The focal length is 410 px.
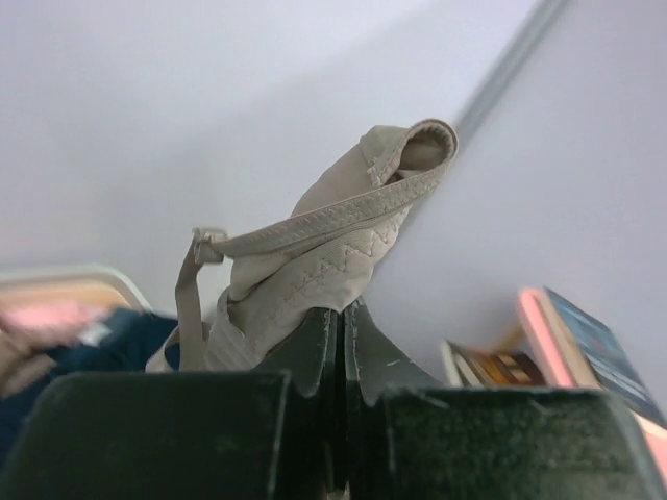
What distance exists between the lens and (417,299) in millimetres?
957

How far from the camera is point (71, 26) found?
0.353m

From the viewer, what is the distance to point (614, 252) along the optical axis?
0.679m

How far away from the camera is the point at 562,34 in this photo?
0.689 m

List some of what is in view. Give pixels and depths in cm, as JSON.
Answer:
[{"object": "bra", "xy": [313, 260], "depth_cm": 12.2}]

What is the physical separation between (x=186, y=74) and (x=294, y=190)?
0.916 feet

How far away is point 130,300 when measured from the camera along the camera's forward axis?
1.710 ft

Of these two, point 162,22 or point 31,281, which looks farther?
point 31,281

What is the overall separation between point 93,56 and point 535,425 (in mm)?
468

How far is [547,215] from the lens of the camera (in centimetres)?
74.5

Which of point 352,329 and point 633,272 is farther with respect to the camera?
point 633,272

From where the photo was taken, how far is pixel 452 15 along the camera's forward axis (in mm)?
633

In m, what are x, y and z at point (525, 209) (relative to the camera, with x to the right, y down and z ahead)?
(0.356, -0.078, 0.771)

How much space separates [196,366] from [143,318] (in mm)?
329

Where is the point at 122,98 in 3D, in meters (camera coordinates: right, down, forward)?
(-0.225, -0.158, 0.419)

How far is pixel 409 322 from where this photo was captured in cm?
97.9

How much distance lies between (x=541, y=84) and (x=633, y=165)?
0.207 metres

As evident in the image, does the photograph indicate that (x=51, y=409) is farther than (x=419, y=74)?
No
